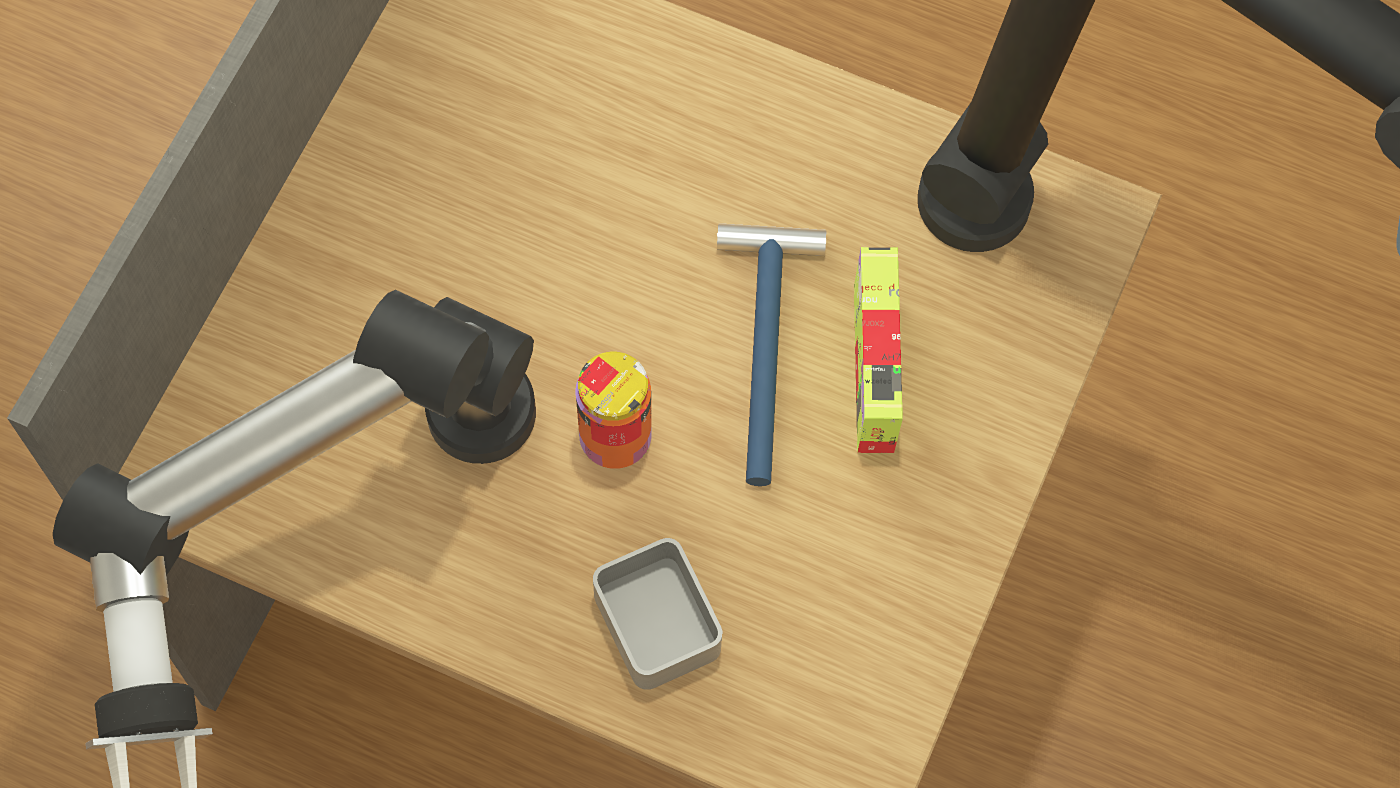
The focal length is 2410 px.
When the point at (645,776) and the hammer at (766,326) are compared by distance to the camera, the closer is the hammer at (766,326).
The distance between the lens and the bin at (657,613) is 2.32 metres.
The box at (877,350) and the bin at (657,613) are 0.33 metres apart.
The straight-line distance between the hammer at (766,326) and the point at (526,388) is 0.25 metres.
